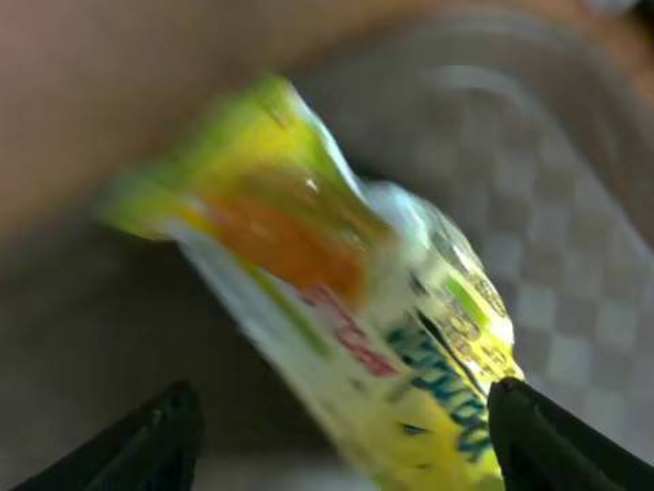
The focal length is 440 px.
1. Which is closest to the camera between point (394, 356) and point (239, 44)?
Point (394, 356).
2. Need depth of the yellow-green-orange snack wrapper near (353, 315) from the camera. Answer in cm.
About 10.2 cm.
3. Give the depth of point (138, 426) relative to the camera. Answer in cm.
About 7.4 cm.
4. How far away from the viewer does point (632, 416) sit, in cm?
About 11.7 cm.
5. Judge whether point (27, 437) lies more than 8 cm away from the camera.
Yes.
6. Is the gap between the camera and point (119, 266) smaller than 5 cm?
No.
